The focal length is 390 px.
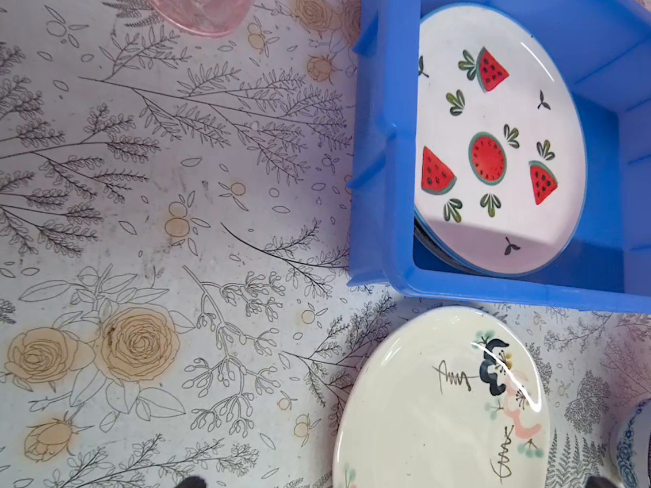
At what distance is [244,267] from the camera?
262 mm

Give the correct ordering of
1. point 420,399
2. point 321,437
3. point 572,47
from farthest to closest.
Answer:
point 572,47, point 420,399, point 321,437

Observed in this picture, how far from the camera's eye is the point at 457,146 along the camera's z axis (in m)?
0.293

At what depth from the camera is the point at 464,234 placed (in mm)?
283

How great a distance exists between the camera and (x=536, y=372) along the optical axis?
0.983 feet

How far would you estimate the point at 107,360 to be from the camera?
23.2cm

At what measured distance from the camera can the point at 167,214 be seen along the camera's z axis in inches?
9.98

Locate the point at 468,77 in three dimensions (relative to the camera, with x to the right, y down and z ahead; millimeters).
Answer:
(116, -125, 305)

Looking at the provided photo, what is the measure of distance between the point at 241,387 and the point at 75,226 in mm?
122

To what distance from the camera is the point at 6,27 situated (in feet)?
0.803

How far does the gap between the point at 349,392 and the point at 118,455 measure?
0.442 feet

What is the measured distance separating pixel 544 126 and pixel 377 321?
0.223m

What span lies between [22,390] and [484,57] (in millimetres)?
363

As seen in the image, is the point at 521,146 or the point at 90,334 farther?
the point at 521,146

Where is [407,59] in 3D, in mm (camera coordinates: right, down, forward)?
(44, -89, 205)

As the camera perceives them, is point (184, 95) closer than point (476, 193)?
Yes

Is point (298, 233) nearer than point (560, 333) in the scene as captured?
Yes

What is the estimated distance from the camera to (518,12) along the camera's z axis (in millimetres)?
311

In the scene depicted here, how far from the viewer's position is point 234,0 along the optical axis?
24.0 cm

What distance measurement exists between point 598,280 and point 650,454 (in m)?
0.161

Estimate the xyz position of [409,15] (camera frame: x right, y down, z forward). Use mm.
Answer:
(46, -113, 210)

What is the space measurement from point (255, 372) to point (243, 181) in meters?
0.115

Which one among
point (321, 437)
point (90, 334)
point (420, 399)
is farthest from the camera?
point (420, 399)
